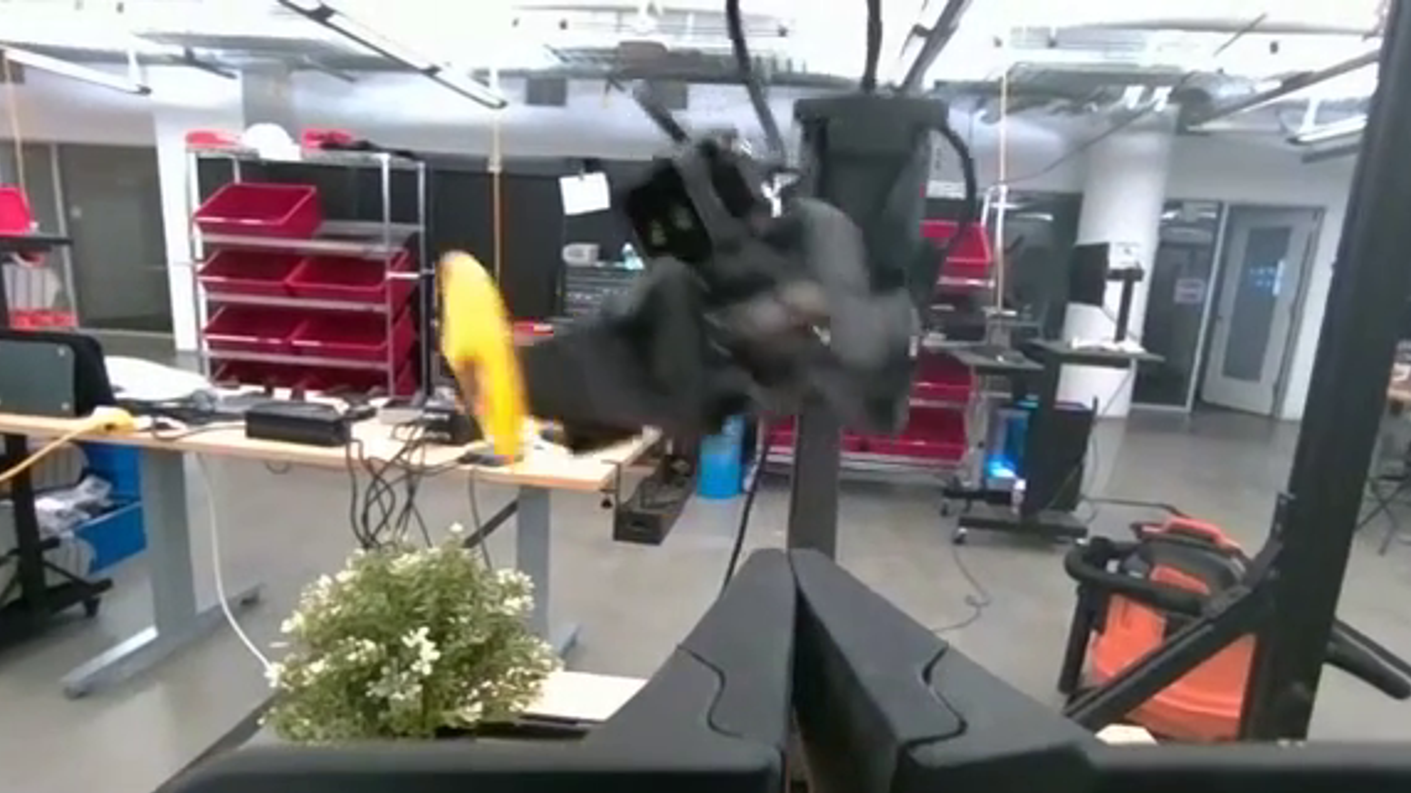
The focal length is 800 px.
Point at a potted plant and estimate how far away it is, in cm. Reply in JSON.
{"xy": [418, 663], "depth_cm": 54.1}
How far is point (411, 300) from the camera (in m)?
4.812
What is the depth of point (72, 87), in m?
4.864
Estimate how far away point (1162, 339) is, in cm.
507.3
